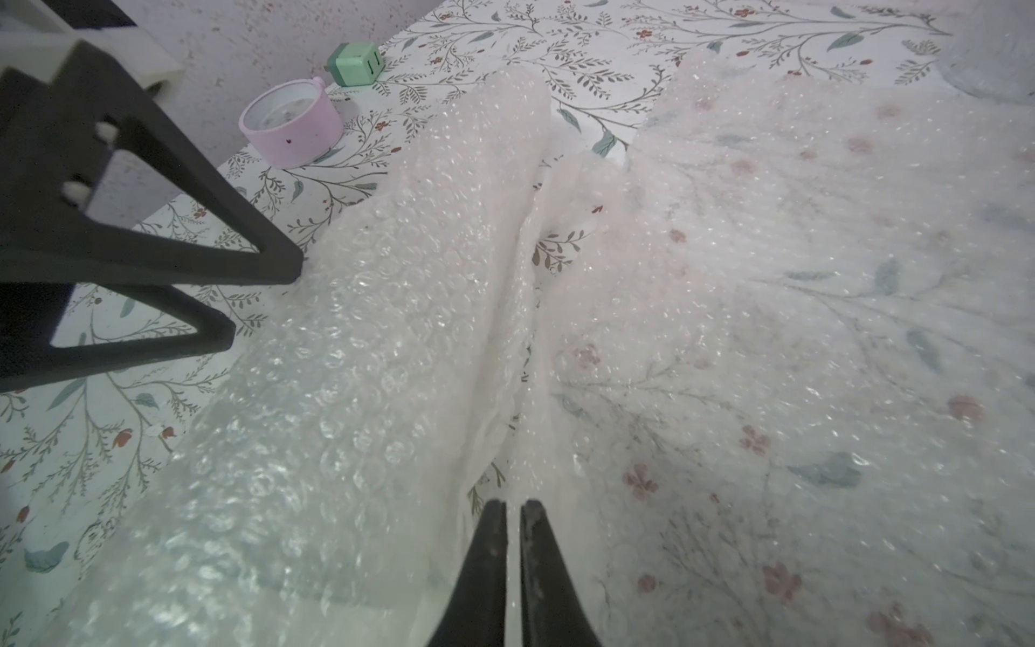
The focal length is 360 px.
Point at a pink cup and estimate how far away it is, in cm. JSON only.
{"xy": [292, 126], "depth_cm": 32.3}
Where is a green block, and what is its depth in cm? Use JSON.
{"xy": [353, 63], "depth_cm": 39.0}
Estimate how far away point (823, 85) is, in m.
0.28
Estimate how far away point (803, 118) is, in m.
0.26
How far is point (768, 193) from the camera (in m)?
0.23
